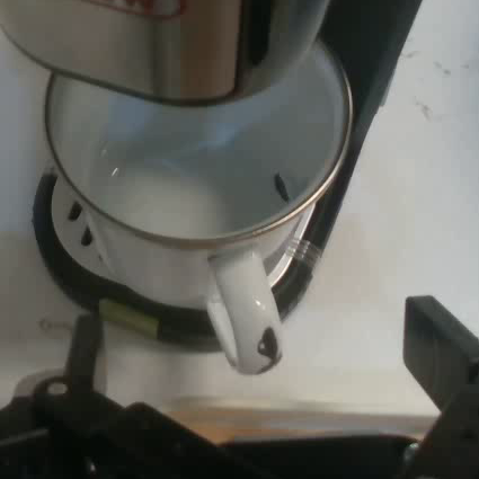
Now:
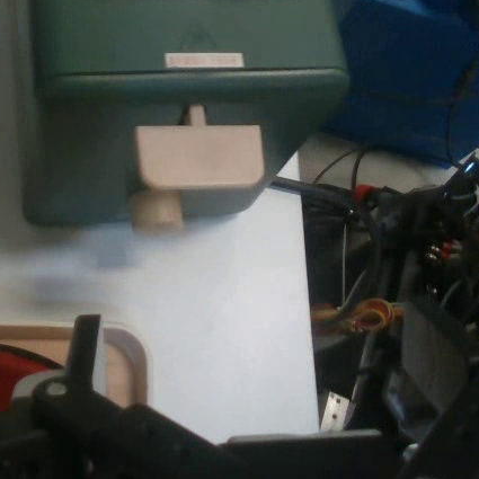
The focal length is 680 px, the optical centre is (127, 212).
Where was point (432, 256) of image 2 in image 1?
out of view
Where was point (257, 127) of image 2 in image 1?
out of view
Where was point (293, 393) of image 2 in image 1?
out of view
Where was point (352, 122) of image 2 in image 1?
out of view
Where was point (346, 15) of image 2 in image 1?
out of view
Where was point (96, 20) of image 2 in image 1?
out of view
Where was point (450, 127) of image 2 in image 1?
out of view
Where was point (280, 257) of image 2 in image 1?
out of view
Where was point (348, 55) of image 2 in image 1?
out of view
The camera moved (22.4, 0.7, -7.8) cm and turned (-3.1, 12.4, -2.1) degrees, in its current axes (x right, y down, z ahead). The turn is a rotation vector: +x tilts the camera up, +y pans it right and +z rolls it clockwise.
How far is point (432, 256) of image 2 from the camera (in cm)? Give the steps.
In image 1: out of view, so can't triangulate
Depth by eye ≈ 64.4 cm
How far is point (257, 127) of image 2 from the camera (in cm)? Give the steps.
In image 1: out of view, so can't triangulate
Depth by eye ≈ 26.9 cm
